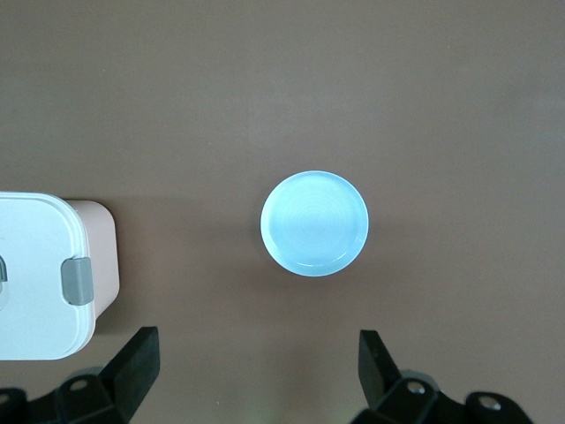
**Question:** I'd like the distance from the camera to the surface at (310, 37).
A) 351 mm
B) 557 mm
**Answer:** B) 557 mm

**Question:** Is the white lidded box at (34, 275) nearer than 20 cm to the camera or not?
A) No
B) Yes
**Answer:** A) No

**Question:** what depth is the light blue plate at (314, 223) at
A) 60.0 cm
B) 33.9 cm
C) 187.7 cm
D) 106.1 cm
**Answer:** A) 60.0 cm

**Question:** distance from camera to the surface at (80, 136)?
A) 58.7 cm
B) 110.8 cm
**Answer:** A) 58.7 cm

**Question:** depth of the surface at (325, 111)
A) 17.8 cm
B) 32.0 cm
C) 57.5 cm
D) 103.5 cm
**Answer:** C) 57.5 cm

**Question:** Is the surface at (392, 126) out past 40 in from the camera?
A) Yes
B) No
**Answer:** B) No

